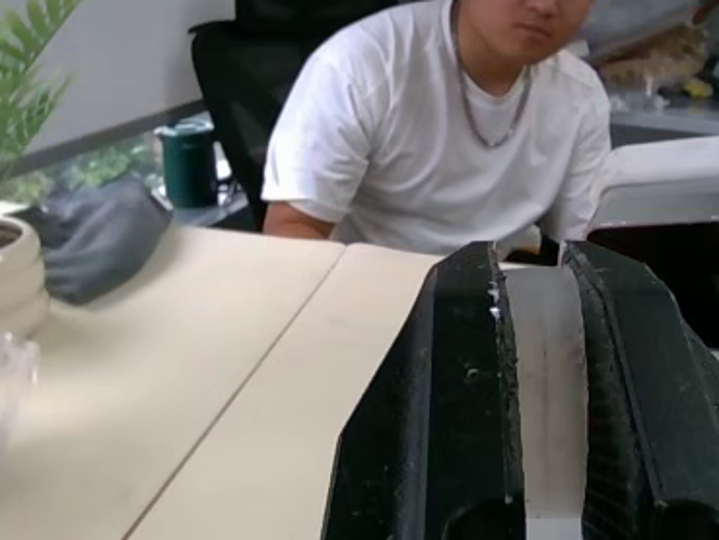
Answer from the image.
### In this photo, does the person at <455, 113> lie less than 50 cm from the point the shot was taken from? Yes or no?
no

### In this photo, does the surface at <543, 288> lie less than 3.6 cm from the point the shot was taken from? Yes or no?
no

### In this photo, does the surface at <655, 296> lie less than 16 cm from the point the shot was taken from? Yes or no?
yes

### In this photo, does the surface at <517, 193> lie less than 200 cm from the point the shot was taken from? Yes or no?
yes

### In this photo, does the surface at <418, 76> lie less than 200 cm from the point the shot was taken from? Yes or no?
yes

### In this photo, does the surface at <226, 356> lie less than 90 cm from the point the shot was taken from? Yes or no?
yes

